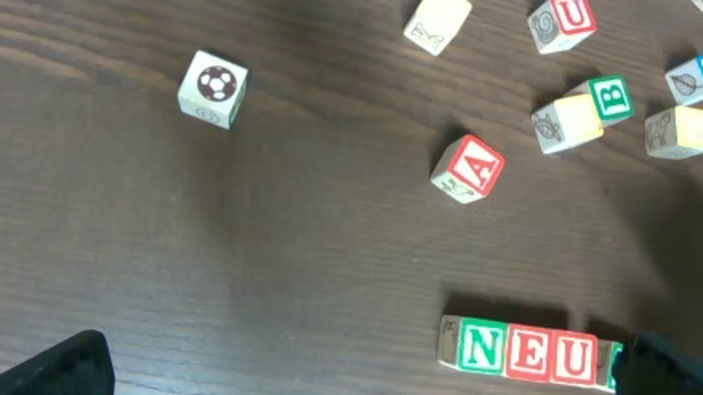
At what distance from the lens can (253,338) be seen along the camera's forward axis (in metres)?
0.300

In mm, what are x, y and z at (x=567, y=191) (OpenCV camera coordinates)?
(152, -5, 362)

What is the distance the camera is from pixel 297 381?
0.301m

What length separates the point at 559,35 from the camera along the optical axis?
13.87 inches

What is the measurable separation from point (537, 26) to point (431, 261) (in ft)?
0.620

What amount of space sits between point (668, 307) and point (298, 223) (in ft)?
0.877

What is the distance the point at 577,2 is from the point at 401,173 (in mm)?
175

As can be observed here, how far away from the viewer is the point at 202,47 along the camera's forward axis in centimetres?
32.2

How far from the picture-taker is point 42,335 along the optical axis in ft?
0.908

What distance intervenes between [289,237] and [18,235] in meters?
0.146

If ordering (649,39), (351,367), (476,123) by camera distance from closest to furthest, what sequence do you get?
(351,367), (476,123), (649,39)

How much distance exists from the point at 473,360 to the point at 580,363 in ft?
0.227

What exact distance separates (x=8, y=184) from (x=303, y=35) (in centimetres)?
19.2

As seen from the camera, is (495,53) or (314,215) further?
(495,53)

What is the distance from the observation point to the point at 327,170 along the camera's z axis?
0.326 metres

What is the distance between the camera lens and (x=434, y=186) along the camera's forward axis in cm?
34.0

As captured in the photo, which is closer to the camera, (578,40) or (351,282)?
(351,282)

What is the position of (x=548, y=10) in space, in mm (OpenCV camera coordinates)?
(138, -131, 355)

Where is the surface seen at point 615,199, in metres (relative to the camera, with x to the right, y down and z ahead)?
(0.190, 0.001, 0.370)

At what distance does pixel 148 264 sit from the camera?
29.4 cm

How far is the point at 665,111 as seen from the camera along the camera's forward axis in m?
0.369

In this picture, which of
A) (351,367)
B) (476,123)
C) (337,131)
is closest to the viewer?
(351,367)

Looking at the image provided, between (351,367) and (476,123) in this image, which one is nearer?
(351,367)
